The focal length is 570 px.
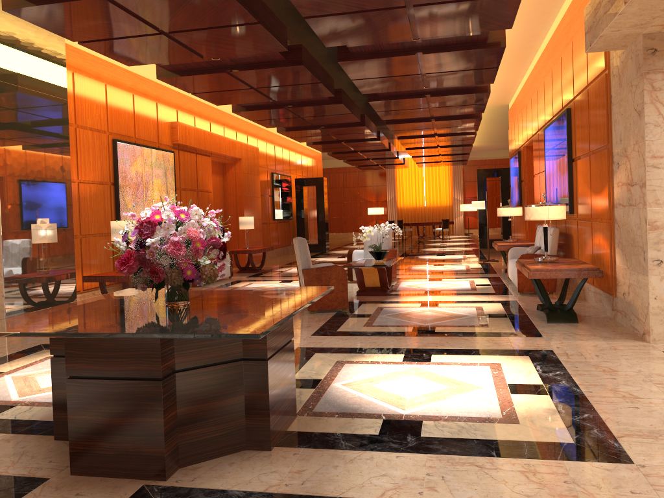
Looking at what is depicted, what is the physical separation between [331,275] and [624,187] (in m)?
3.45

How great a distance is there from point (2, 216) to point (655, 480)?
22.8 feet

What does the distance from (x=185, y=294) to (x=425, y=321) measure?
369cm

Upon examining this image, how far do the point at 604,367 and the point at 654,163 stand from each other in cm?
191

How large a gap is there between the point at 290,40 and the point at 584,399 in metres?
7.57

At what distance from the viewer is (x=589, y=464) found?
9.08ft

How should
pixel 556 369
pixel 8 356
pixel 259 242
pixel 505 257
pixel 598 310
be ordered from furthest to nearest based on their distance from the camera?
pixel 259 242
pixel 505 257
pixel 598 310
pixel 8 356
pixel 556 369

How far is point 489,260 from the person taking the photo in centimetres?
1345

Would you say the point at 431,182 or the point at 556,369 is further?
the point at 431,182

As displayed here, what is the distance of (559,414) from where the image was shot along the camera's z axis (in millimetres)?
3445

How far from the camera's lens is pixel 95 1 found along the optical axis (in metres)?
5.27

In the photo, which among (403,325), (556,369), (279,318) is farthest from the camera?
(403,325)

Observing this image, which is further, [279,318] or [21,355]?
[21,355]

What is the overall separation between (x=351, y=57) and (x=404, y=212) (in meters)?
22.6

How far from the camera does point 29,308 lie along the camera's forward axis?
719 centimetres

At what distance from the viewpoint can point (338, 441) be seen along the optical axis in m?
3.16

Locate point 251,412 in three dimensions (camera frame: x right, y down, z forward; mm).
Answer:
(-433, 1001, 3081)

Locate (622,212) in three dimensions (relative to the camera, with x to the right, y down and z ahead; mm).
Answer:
(2929, -138, 5787)

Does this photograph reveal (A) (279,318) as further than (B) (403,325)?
No

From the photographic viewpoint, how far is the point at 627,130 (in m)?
5.55

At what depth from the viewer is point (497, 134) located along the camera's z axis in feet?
74.9

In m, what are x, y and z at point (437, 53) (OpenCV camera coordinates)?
(1.36, -2.23, 7.44)

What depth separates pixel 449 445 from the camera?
305cm
